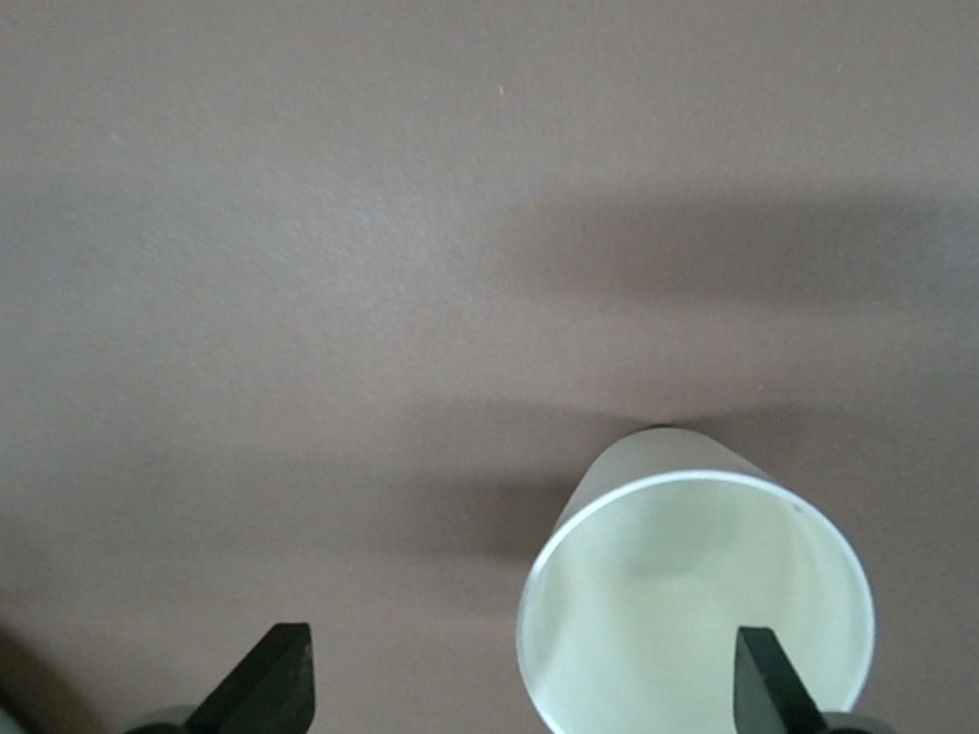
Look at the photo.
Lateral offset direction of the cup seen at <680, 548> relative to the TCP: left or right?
right
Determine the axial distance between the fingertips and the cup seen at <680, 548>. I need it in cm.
7.4
